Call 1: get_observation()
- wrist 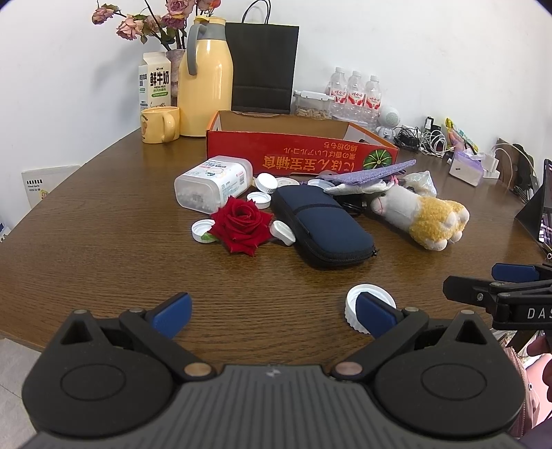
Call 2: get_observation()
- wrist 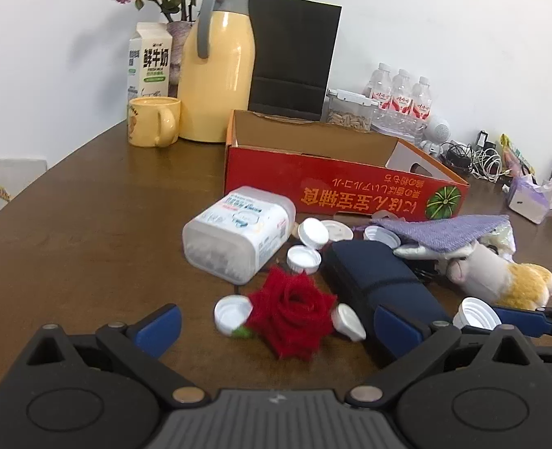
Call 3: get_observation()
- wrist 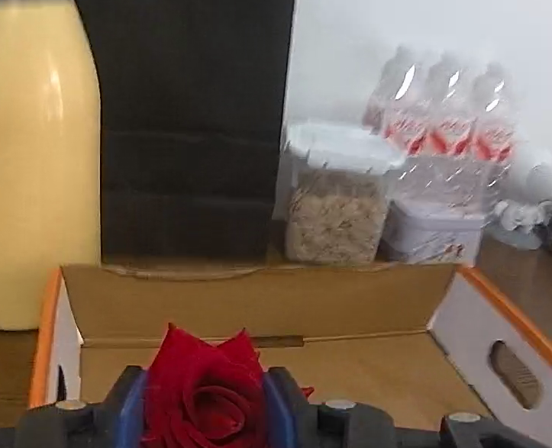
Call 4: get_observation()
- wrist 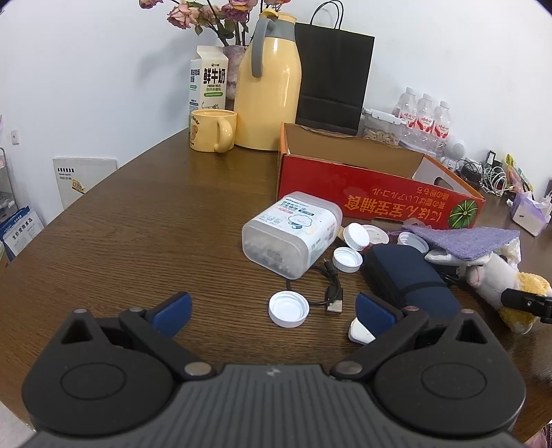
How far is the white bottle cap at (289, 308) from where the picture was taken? about 18.8cm
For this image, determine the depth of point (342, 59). about 52.8cm
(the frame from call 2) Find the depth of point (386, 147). about 56.2cm
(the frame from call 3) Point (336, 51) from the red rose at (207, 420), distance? about 57.0cm
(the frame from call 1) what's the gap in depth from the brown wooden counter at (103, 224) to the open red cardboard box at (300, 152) about 13.3cm
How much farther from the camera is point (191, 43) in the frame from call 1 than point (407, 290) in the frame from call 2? 21.4cm
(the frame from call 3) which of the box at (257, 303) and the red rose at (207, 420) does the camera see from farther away the box
